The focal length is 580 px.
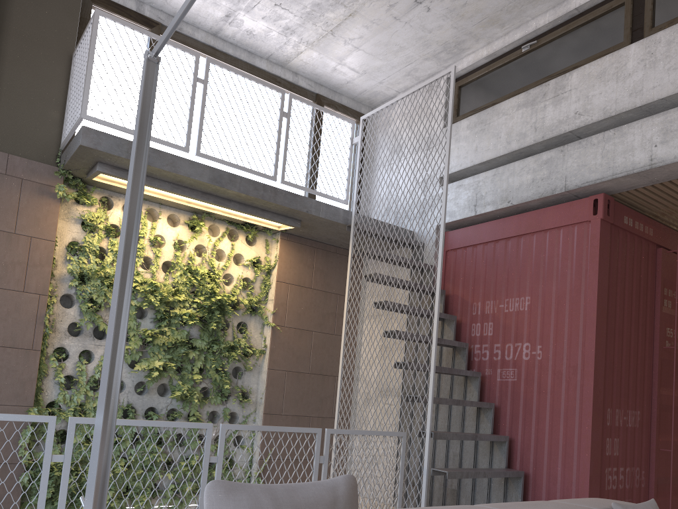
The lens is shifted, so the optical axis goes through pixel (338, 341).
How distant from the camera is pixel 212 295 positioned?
20.4ft

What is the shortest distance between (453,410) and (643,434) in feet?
5.74

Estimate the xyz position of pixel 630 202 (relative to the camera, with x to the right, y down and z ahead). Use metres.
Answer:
(2.68, -1.28, 5.33)

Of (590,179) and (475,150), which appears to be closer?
(590,179)

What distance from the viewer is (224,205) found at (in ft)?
18.6

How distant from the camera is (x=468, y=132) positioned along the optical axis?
247 inches

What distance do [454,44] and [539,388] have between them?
379cm

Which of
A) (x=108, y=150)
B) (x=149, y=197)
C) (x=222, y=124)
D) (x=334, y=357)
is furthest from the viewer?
(x=334, y=357)

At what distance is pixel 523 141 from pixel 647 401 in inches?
108

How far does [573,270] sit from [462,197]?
5.18 ft

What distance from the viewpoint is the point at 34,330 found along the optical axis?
17.1 ft

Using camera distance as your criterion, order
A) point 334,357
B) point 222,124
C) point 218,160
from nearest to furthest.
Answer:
point 218,160
point 222,124
point 334,357

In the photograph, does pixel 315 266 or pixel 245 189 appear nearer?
pixel 245 189

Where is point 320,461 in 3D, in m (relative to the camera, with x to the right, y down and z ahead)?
(-0.14, 0.92, 4.46)

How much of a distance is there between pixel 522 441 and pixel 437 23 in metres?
4.26

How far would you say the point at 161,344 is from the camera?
590 centimetres

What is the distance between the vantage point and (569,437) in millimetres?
4997

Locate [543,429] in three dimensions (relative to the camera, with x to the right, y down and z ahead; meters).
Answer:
(1.83, 0.79, 5.21)

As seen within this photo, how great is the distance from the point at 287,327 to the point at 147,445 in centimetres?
199

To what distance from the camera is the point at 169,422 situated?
3774 mm

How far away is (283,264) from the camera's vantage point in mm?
6677

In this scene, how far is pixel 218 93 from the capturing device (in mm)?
6482

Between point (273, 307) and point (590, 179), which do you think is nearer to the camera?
point (590, 179)
